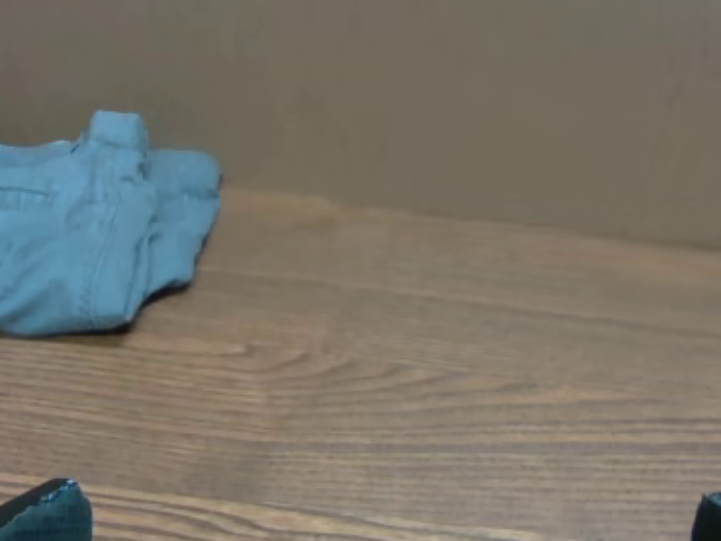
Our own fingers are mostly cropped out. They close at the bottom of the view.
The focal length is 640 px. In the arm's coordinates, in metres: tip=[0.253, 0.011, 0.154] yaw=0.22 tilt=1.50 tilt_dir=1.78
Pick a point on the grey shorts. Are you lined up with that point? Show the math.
Grey shorts: pixel (22, 241)
Spot straight below the gripper: below the image
Error right in the image ≈ -0.224 m
Error up in the image ≈ 0.304 m
Image right, in the arm's axes = (cos(yaw), sin(yaw)) = (cos(0.22), sin(0.22)) = (0.976, 0.218)
Image up, in the arm's axes = (-sin(yaw), cos(yaw)) = (-0.218, 0.976)
Move = error right * image right + error up * image up = -0.224 * (0.976, 0.218) + 0.304 * (-0.218, 0.976) = (-0.285, 0.248) m
New position = tip + move = (0.253, 0.011) + (-0.285, 0.248) = (-0.032, 0.259) m
Distance to move = sqrt((-0.285)^2 + 0.248^2) = 0.378 m
Lined up (within 0.02 m)? 0.378 >= 0.02, so no
